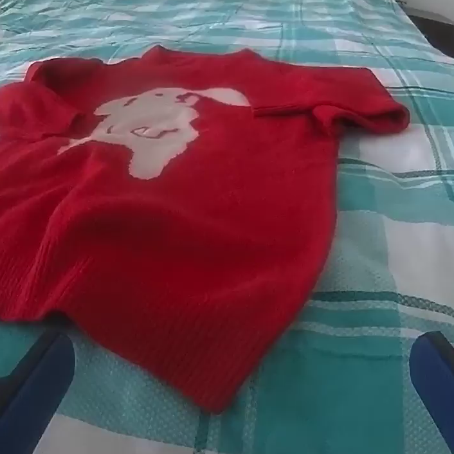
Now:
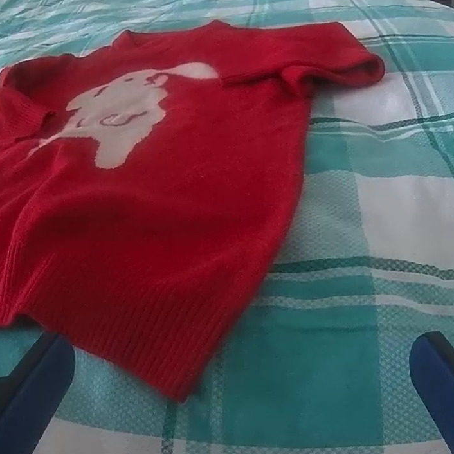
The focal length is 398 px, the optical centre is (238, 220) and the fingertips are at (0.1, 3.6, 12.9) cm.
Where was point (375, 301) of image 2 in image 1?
[400, 334]
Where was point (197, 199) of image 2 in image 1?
[234, 222]
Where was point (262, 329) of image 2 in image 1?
[297, 352]
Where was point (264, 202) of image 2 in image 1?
[300, 234]
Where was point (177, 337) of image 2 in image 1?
[217, 352]
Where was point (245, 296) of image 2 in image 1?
[284, 321]
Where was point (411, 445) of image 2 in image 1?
out of view
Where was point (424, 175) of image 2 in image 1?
[442, 223]
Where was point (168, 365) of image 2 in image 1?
[206, 379]
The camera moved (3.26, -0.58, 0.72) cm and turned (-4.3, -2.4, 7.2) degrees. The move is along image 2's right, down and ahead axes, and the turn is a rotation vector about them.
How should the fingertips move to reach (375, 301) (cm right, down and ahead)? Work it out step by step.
In image 1: (400, 334)
Lens distortion: too large to triangulate
Estimated depth ≈ 18.8 cm
Right of the camera ≈ 6.9 cm
Down from the camera ≈ 4.1 cm
Offset = (right, down, depth) - fingertips = (6.9, 4.1, 18.8) - (0.1, 3.6, 12.9) = (6.8, 0.5, 5.9) cm
Between the fingers? no
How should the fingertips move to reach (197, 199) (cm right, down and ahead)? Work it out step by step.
In image 1: (234, 222)
Lens distortion: small
With the camera's turn undone = (234, 222) rotated by (4.3, 2.4, -7.2) degrees = (249, 192)
Parallax in x = 249 - 197 = 52 px
Pixels from centre = 249 - 238 = 11 px
Depth = (focal length × move right - pixels from centre × move ahead) / parallax = (398 × 3.26 - 11 × 0.72) / 52 = (1297.48 - 7.92) / 52 = 1289.56 / 52 = 24.8 cm
Right of the camera = (x - centre x) × depth / focal length = (197 - 238) × 24.8 / 398 = -2.6 cm
Down from the camera = (y - centre y) × depth / focal length = (199 - 220) × 24.8 / 398 = -1.3 cm
Offset = (right, down, depth) - fingertips = (-2.6, -1.3, 24.8) - (0.1, 3.6, 12.9) = (-2.7, -4.9, 11.9) cm
Between the fingers? no
